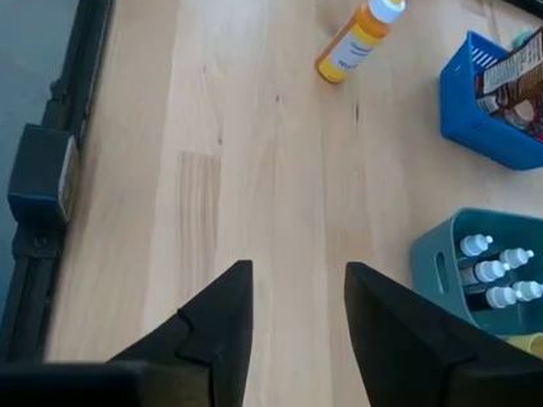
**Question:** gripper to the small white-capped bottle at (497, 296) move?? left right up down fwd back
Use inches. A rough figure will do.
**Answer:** 7 inches to the right, 5 inches down and 8 inches forward in the hand's frame.

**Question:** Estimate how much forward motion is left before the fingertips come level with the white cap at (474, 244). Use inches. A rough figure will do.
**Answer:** The white cap at (474, 244) is 9 inches ahead.

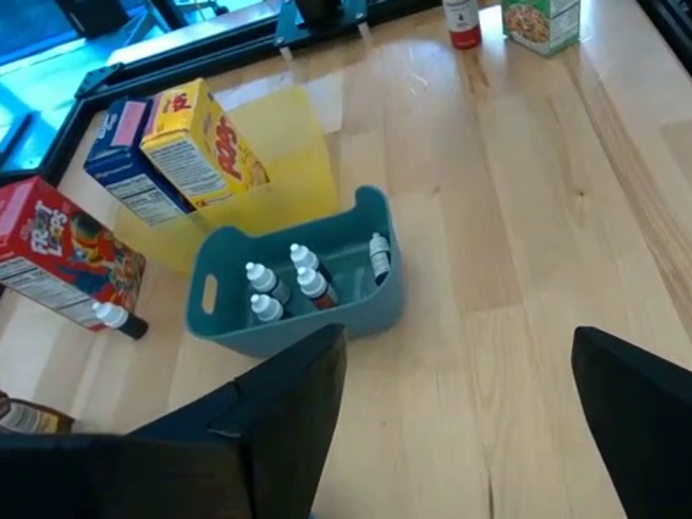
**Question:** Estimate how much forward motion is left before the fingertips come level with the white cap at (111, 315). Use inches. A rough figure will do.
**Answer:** The white cap at (111, 315) is 10 inches ahead.

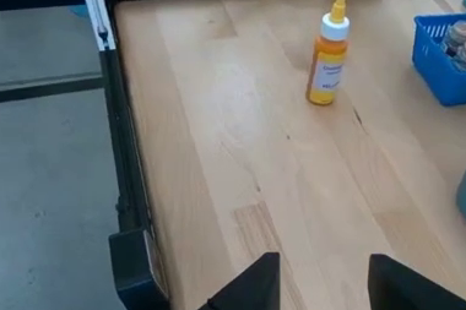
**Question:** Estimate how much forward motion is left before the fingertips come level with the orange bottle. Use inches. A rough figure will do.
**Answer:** The orange bottle is 13 inches ahead.

